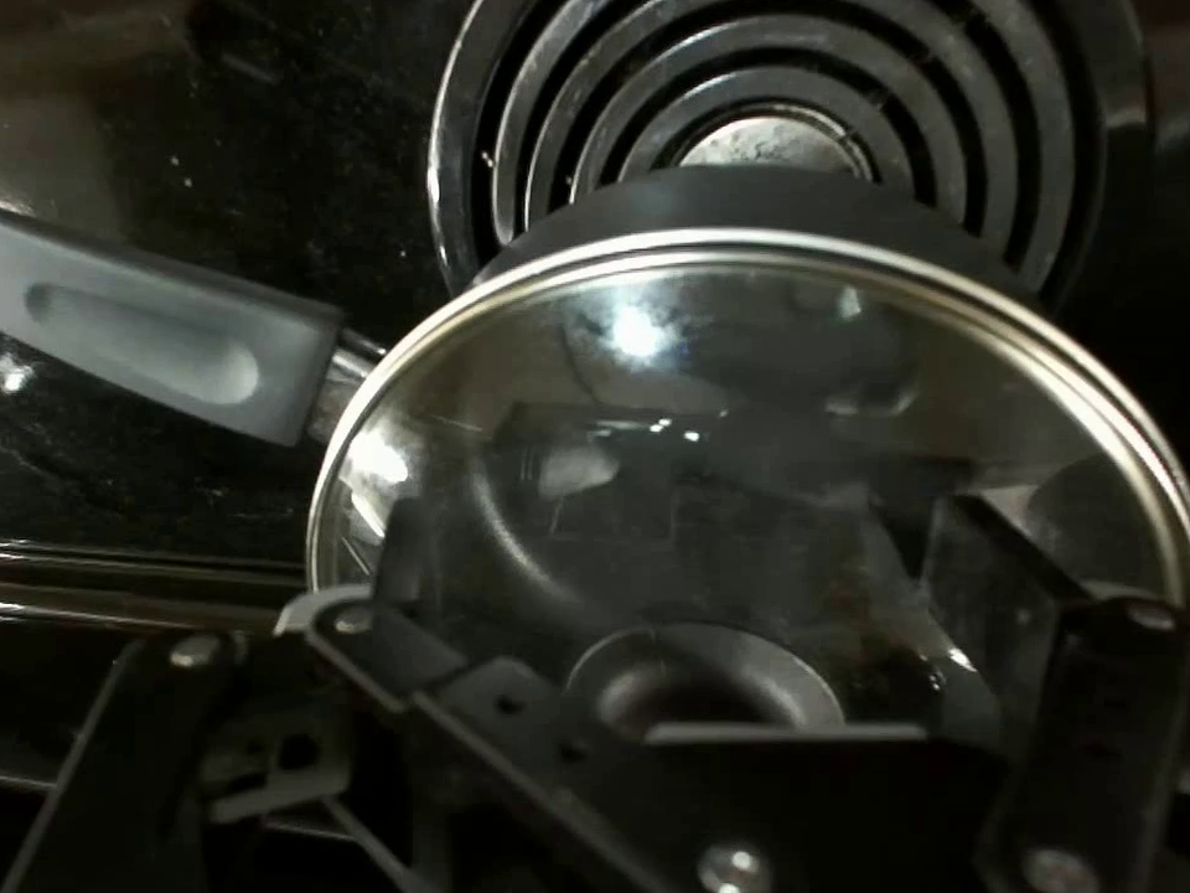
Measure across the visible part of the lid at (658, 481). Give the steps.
Actual span ≈ 16.7 cm
Edges: (323, 475), (1187, 491)
Apparent span = sqrt((1187 - 323)^2 + (491 - 475)^2) = 864 px
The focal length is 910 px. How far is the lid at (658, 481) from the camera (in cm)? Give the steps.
Depth = focal length * actual span / apparent span = 910 * 16.7 / 864 = 17.6 cm
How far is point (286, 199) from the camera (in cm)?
28.3
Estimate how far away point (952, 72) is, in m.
0.22
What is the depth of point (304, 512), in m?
0.35
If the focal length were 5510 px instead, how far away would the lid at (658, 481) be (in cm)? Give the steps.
Depth = focal length * actual span / apparent span = 5510 * 16.7 / 864 = 106.5 cm
